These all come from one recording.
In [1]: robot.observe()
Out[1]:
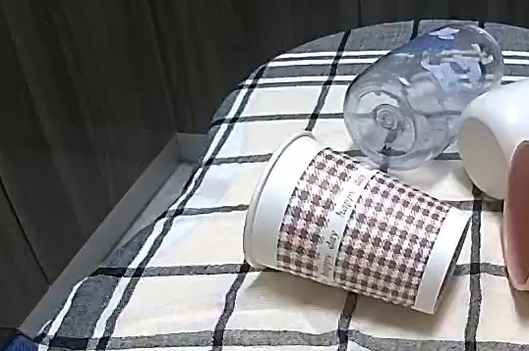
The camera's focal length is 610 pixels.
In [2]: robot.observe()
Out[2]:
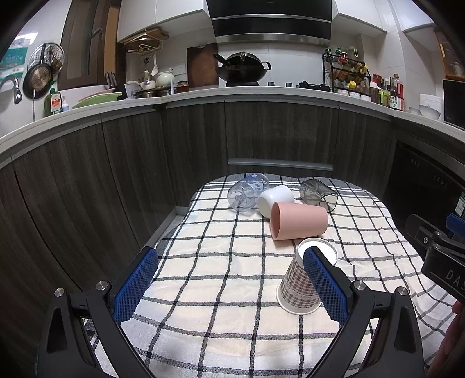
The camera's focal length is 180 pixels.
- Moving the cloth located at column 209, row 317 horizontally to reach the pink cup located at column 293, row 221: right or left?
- Right
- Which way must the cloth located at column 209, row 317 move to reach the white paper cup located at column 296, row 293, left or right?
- Right
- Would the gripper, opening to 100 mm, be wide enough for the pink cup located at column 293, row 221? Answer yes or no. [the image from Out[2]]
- Yes
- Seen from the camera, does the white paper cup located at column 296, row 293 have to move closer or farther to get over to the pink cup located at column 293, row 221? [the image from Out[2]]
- Farther
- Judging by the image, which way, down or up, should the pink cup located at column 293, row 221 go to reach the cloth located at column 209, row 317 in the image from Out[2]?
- Down
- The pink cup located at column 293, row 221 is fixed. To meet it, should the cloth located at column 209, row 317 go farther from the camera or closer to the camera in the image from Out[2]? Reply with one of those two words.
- Farther
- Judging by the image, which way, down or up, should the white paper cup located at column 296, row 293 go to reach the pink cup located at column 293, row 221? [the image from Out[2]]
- Up
